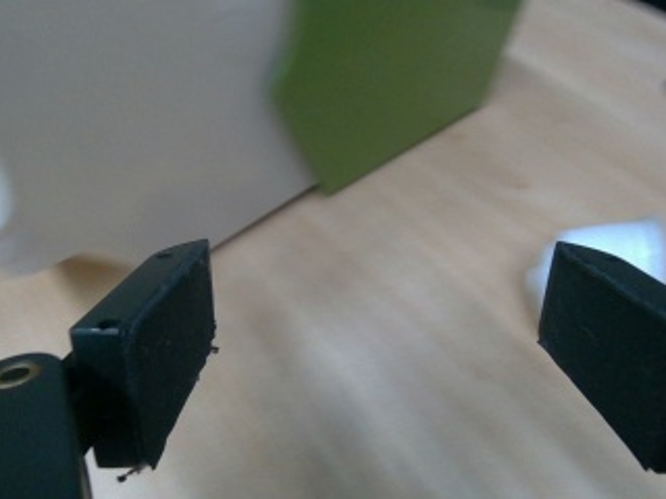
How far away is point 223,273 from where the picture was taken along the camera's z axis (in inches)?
6.98

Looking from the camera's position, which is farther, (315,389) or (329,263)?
(329,263)

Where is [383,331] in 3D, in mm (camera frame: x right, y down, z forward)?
(19, 30, 166)

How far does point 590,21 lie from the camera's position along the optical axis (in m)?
0.329

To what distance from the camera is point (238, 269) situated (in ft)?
0.587

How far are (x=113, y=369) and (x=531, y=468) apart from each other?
0.132 meters

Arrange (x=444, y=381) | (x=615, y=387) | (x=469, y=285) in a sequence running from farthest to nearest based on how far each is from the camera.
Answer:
(x=469, y=285) > (x=444, y=381) > (x=615, y=387)

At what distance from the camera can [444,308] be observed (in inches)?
6.84

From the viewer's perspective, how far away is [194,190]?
156 millimetres

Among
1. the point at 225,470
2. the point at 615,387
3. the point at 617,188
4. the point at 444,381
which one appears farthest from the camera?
the point at 617,188

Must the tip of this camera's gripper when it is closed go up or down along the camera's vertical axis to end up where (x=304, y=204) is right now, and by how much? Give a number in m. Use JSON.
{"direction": "up", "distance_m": 0.026}

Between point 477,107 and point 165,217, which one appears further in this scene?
point 477,107

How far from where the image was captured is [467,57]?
0.214 metres

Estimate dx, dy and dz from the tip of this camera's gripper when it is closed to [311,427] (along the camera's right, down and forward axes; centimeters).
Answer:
(-1.6, 5.1, 3.3)

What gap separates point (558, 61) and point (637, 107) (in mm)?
57

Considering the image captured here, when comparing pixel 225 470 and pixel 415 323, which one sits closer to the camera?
pixel 225 470

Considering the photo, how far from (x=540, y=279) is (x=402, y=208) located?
6.4cm

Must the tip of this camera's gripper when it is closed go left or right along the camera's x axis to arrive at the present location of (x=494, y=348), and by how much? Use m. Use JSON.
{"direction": "right", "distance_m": 0.050}

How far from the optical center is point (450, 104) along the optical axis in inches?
8.98

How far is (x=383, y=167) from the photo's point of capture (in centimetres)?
21.8

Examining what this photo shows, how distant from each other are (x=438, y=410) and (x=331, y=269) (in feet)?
0.215

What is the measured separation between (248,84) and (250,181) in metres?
0.040

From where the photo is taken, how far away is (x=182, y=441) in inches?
5.53

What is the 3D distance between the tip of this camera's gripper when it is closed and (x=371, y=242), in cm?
7.9

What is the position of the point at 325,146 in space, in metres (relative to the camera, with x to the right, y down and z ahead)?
(-0.003, -0.042, 0.183)

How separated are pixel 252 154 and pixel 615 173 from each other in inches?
7.25

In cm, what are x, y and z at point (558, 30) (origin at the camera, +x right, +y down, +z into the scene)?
(16.0, -15.6, 31.9)
